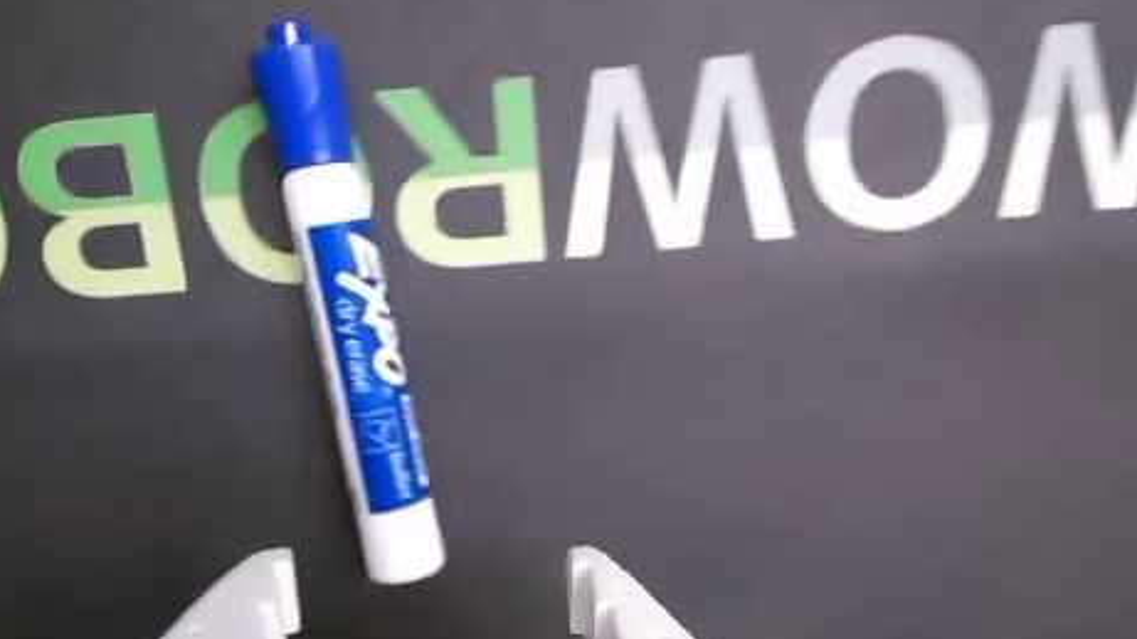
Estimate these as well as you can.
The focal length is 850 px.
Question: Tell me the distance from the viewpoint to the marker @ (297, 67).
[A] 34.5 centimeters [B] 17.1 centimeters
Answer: B

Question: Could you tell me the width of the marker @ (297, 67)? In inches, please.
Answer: 0.7 inches

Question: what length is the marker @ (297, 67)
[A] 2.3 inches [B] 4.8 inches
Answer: B

